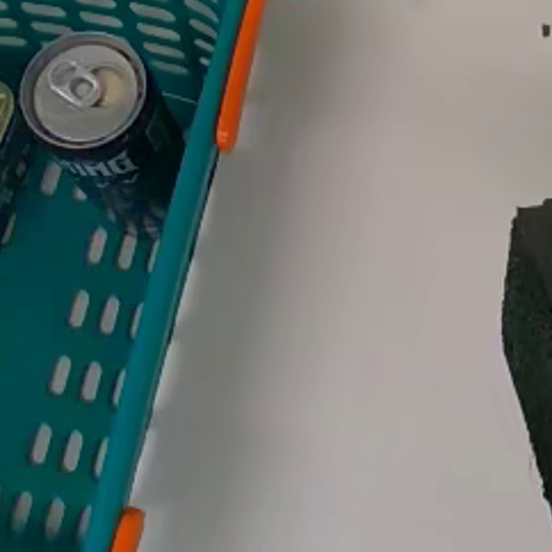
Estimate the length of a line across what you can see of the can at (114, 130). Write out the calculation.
Real size ≈ 5.1 cm
Endpoints: (67, 169), (158, 94)
Size in the image = sqrt((158 - 67)^2 + (169 - 94)^2) = 118 px
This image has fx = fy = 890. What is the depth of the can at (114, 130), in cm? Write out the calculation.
Depth = focal length * real size / size in the image = 890 * 5.1 / 118 = 38.5 cm
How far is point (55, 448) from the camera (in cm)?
47.7
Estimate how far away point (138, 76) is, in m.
0.382
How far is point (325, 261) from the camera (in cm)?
36.6
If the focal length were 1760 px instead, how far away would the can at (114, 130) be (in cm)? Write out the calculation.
Depth = focal length * real size / size in the image = 1760 * 5.1 / 118 = 76.1 cm
